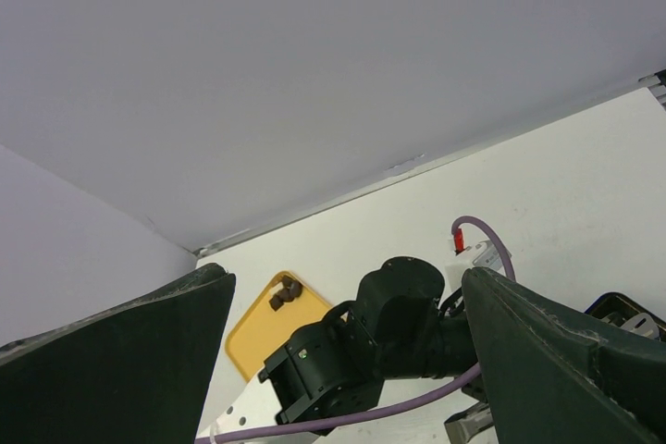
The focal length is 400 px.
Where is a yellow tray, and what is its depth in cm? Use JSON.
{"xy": [262, 332], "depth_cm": 85.7}
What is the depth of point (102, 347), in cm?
7.4
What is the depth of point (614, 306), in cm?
51.9
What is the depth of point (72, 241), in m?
0.877
